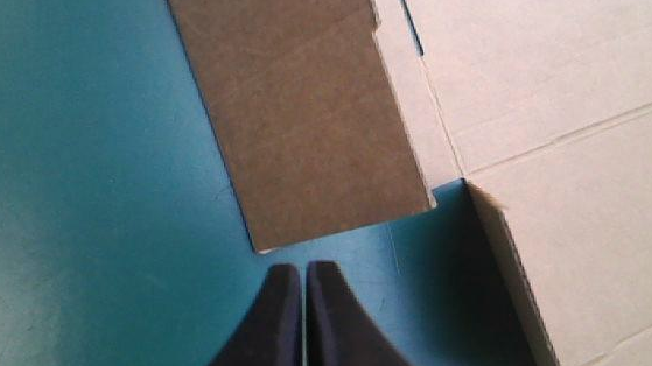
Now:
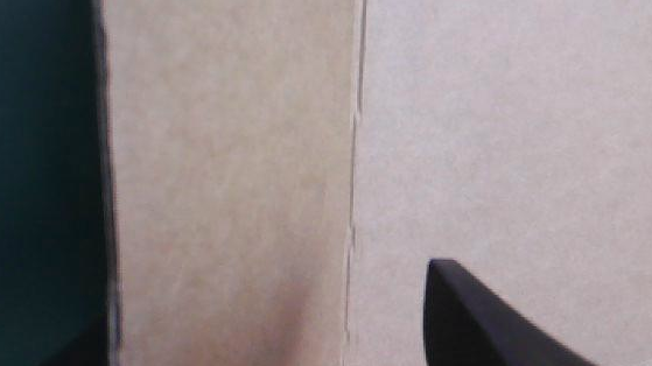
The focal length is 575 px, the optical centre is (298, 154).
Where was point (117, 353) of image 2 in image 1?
on the gripper
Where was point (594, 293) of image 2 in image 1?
out of view
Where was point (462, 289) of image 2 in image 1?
on the gripper
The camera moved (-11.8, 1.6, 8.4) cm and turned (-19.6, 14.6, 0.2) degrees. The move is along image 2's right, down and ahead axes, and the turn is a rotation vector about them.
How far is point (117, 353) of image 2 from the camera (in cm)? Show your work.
In image 1: it moves with the camera, so can't triangulate
Depth ~ 8.3 cm
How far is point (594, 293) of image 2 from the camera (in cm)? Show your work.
In image 1: out of view, so can't triangulate
Depth ~ 21.9 cm
